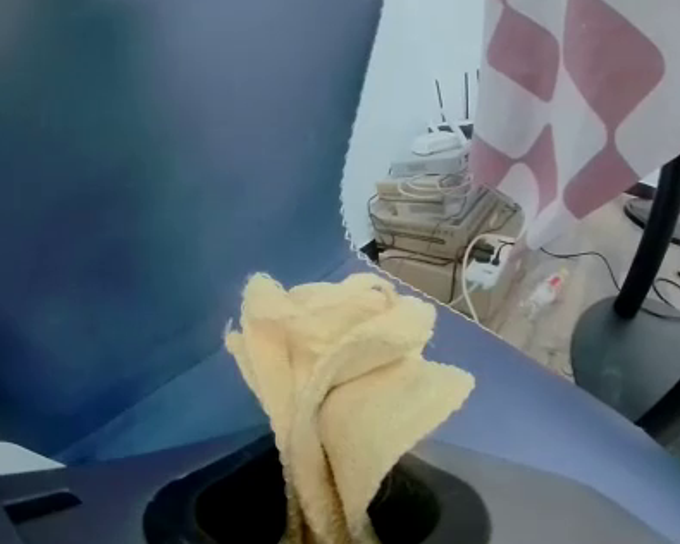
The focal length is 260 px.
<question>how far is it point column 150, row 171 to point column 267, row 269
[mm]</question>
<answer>My estimate is 100 mm.</answer>
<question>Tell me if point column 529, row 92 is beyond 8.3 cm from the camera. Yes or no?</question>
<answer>Yes</answer>
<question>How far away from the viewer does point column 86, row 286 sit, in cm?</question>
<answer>11 cm from the camera.</answer>
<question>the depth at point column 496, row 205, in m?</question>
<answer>The camera is 0.85 m from point column 496, row 205.</answer>
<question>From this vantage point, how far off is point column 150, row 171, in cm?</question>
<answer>I'd say 11 cm.</answer>
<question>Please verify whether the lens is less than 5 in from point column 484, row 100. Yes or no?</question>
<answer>No</answer>
